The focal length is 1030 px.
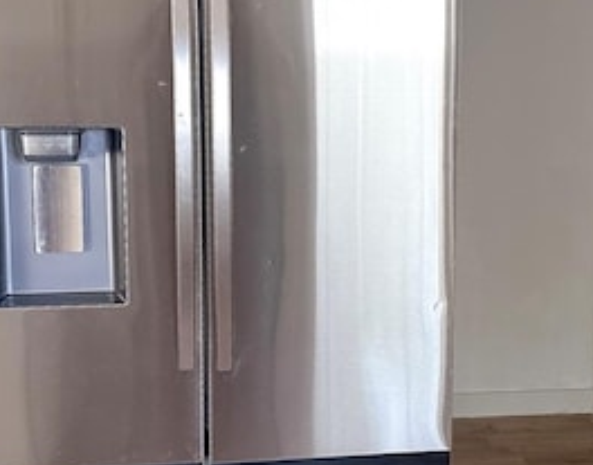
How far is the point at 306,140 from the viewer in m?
1.80

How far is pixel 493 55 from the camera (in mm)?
3784

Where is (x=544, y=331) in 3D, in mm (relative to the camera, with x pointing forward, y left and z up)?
(3990, -977, -389)

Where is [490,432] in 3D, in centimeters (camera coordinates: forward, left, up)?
(389, -74, -76)

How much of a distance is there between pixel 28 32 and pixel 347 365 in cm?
80

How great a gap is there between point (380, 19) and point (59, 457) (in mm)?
960

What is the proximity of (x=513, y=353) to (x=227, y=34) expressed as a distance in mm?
2577

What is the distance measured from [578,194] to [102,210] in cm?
249

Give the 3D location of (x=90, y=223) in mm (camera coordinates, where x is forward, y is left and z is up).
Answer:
(1896, 367, 17)

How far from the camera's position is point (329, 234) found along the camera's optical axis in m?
1.83

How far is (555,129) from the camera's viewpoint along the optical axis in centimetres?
386

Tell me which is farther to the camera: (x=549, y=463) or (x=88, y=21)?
(x=549, y=463)

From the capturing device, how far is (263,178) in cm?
181

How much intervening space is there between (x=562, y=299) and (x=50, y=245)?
8.42 ft

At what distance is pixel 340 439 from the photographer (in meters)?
1.91

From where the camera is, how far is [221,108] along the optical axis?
1.77m

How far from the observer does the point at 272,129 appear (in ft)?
5.88

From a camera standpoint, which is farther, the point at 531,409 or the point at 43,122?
the point at 531,409

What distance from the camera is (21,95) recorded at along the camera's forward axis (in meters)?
1.76

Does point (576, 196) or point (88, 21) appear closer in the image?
point (88, 21)

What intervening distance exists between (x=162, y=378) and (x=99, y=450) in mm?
173
